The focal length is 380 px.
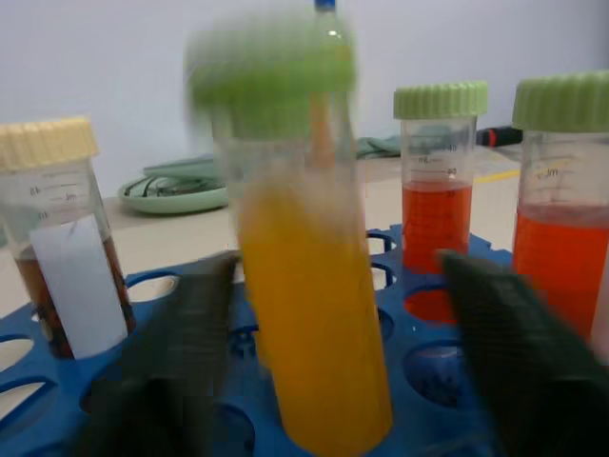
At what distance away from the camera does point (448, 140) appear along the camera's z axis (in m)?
0.15

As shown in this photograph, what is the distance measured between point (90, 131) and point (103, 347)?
76mm

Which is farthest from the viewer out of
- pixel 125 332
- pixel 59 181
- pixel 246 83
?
pixel 125 332

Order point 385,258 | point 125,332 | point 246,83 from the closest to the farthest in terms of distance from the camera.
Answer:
1. point 246,83
2. point 125,332
3. point 385,258

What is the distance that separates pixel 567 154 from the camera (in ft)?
0.30

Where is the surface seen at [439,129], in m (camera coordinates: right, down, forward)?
(0.051, -0.039, 0.145)

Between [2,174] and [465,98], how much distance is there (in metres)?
0.16

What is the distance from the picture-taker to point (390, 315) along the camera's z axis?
5.28 inches

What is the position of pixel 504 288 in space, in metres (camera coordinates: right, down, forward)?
(0.042, 0.012, 0.079)

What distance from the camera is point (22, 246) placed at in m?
0.12

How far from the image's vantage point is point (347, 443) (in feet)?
0.28

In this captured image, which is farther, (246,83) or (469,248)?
(469,248)

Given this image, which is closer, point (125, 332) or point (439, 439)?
point (439, 439)

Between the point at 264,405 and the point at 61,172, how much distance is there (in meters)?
0.09

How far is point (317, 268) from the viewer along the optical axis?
0.253 feet

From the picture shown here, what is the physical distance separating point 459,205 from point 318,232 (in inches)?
4.02

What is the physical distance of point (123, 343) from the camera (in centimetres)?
14.0

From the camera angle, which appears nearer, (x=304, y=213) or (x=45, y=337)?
(x=304, y=213)

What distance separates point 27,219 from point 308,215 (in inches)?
3.78

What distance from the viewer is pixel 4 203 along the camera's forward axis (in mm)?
113

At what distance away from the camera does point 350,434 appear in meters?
0.09

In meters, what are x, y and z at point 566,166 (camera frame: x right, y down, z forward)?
(0.064, -0.016, 0.092)

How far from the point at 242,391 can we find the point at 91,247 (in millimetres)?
70
